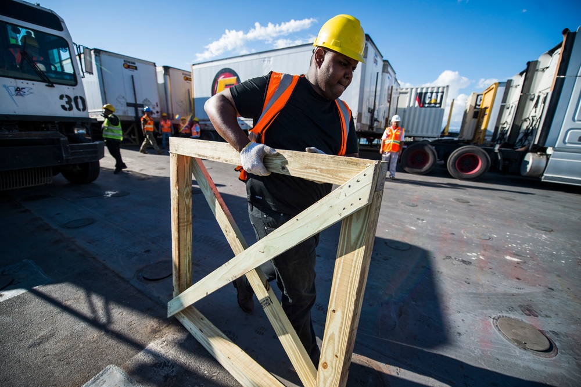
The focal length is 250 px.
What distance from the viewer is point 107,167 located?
778cm

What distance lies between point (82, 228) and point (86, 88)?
11215mm

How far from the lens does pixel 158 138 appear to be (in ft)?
45.4

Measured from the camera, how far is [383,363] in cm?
169

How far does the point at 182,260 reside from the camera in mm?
1909

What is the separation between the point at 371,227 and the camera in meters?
0.92

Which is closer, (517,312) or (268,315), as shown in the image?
(268,315)

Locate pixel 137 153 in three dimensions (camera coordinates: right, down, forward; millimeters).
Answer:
(-6453, -1684, 10383)

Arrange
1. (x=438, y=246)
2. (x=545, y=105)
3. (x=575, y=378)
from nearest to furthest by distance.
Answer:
1. (x=575, y=378)
2. (x=438, y=246)
3. (x=545, y=105)

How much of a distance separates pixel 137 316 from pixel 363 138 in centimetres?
1090

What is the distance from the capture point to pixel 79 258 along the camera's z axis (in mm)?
2703

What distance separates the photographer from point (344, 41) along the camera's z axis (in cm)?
132

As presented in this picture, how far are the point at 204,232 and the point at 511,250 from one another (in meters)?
4.23

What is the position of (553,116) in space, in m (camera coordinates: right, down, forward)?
(6.48, -1.90, 6.05)

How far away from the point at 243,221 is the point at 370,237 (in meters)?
3.08

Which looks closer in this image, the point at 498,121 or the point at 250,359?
the point at 250,359

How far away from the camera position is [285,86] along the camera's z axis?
1.42m

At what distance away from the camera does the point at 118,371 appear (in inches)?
60.1

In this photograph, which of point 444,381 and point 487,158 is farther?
point 487,158

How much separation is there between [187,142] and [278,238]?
36.8 inches

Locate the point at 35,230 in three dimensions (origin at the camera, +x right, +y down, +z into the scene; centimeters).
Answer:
(-341, 49, 327)

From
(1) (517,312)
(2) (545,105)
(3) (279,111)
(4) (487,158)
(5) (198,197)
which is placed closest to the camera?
(3) (279,111)

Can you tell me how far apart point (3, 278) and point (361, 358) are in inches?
129
